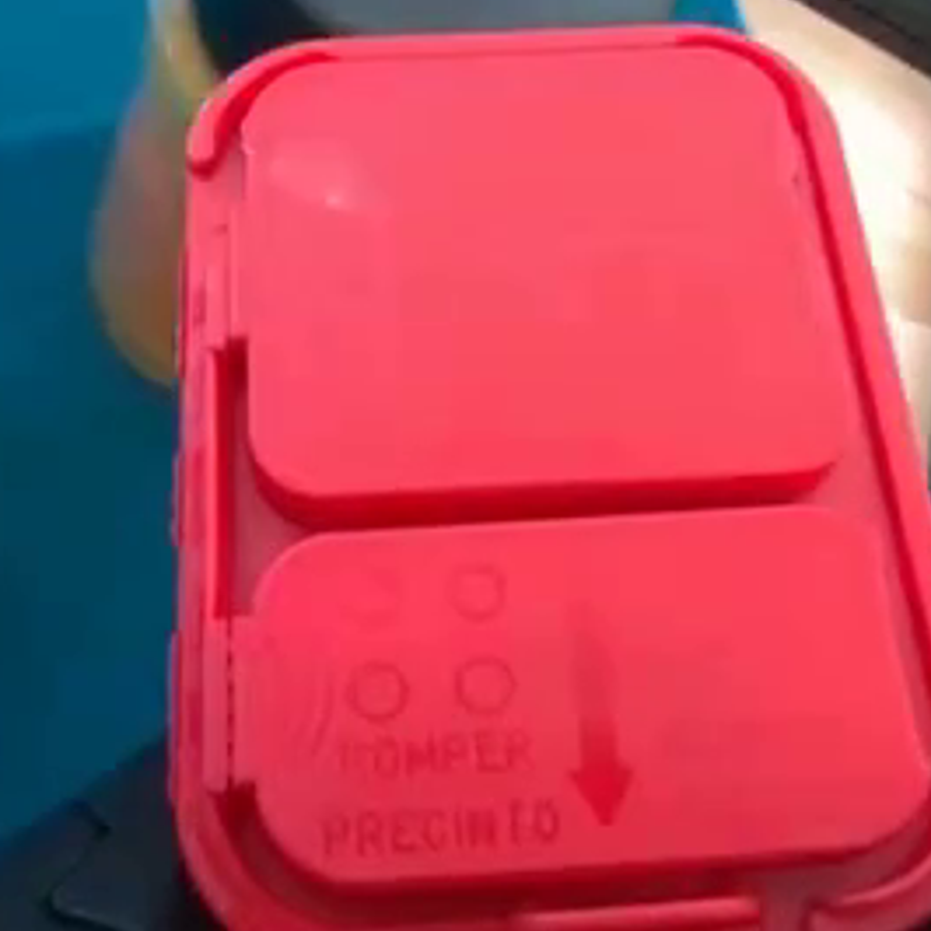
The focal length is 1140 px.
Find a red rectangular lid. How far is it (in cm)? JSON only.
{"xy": [579, 733], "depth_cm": 6.5}
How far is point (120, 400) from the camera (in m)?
0.195
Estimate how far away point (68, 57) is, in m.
0.200
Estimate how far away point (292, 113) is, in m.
0.079
